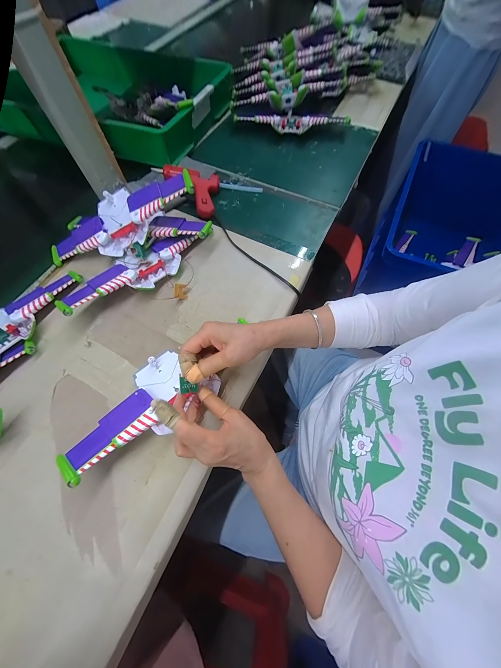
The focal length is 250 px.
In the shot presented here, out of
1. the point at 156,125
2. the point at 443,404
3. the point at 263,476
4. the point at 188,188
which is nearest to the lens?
the point at 443,404

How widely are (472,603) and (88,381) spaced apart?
44.3 centimetres

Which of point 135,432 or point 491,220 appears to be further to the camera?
point 491,220

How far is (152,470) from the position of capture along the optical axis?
31.7 cm

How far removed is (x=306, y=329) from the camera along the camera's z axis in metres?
0.33

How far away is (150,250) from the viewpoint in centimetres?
45.3

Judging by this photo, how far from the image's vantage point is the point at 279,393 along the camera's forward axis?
648mm

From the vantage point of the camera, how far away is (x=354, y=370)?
364 mm

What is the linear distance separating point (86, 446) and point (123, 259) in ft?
1.00

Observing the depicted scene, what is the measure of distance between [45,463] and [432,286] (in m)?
0.53

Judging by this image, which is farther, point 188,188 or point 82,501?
point 188,188

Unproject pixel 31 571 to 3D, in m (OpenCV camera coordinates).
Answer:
(-0.249, 0.271, 0.279)

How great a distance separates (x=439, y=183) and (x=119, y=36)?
1448mm

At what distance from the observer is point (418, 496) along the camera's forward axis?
6.85 inches

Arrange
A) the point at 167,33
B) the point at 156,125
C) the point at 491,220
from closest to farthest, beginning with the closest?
the point at 156,125 < the point at 167,33 < the point at 491,220

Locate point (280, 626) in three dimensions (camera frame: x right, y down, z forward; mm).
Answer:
(75, 733, 614)

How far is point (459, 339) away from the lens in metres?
0.18

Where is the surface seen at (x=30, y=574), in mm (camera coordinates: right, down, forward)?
(-250, 274, 279)

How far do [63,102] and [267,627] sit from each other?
3.717 feet

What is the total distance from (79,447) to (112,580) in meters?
0.15

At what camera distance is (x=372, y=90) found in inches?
29.21

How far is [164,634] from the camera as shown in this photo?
15.45 inches

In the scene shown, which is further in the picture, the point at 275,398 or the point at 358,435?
the point at 275,398
